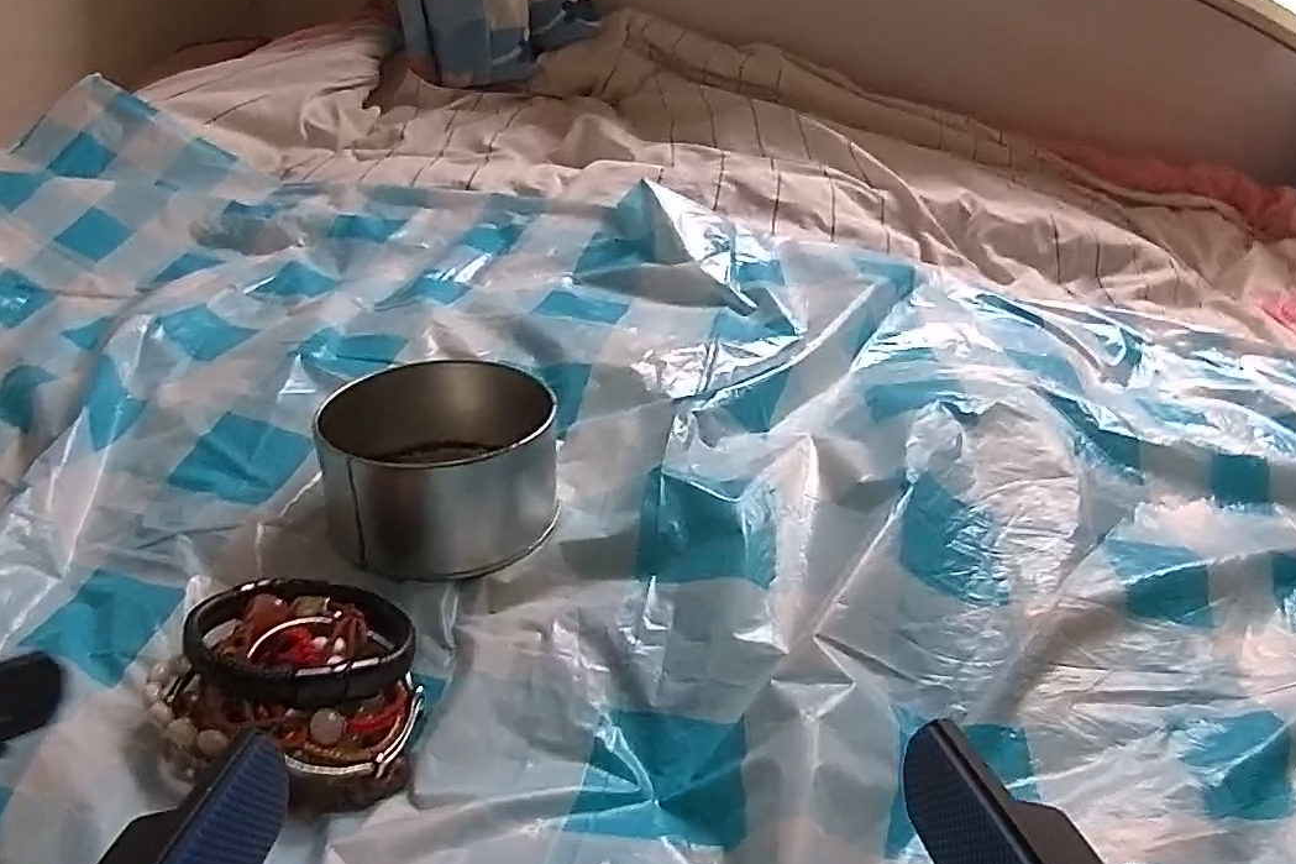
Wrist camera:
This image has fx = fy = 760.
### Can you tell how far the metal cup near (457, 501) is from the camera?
10.7 inches

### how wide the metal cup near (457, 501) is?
3.6 inches

